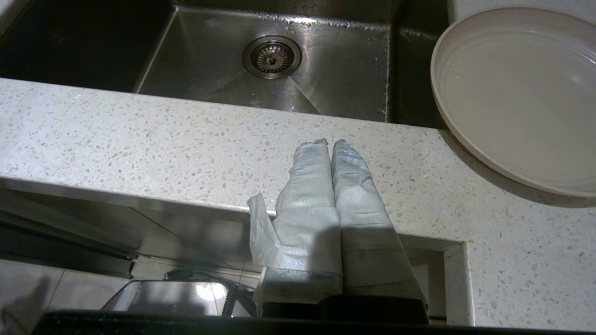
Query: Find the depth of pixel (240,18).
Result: 65.1 centimeters
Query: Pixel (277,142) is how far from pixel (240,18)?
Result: 50.6 centimeters
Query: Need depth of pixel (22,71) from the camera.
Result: 36.5 centimeters
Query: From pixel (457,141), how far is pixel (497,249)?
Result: 9.1 centimeters
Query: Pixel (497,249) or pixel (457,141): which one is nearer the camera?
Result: Pixel (497,249)
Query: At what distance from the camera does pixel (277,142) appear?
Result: 26.1 centimeters
